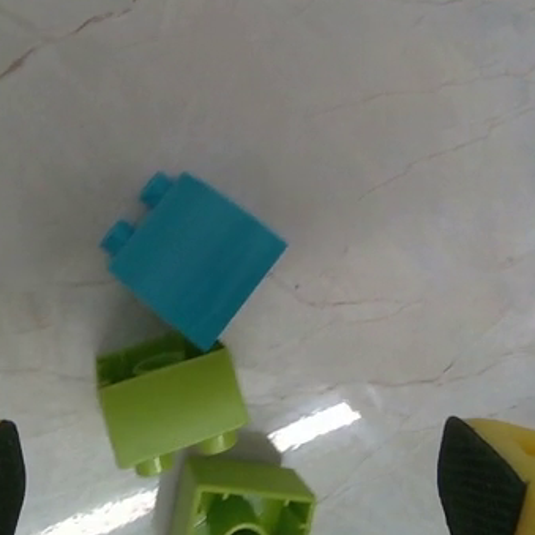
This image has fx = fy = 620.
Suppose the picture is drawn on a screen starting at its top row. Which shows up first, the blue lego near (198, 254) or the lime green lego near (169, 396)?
the blue lego
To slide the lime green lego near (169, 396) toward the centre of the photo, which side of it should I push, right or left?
left
